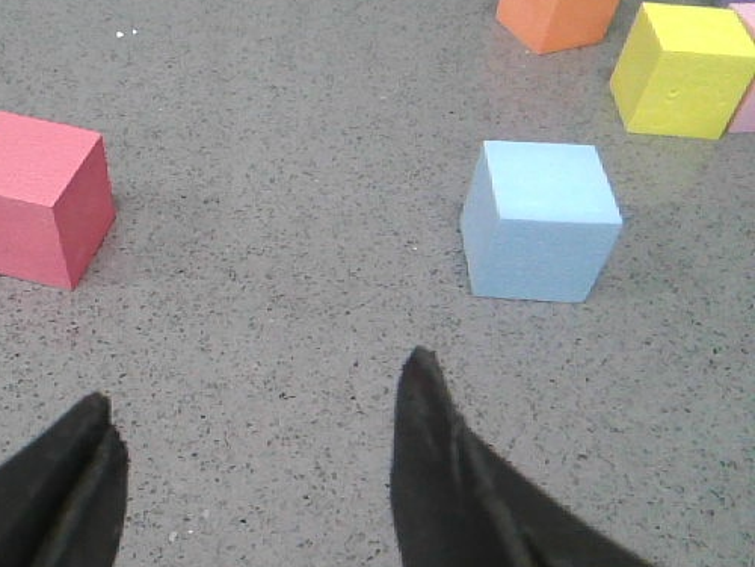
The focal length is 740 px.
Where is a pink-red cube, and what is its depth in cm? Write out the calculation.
Pixel: (24, 188)
Edges: (9, 276), (44, 121)
Size in the image = sqrt((44 - 9)^2 + (276 - 121)^2) = 159 px
Real size: about 8.3 cm
Depth = focal length * real size / size in the image = 740 * 8.3 / 159 = 38.6 cm
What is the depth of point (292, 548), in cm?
30.4
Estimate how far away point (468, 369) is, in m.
0.366
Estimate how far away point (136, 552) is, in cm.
30.1
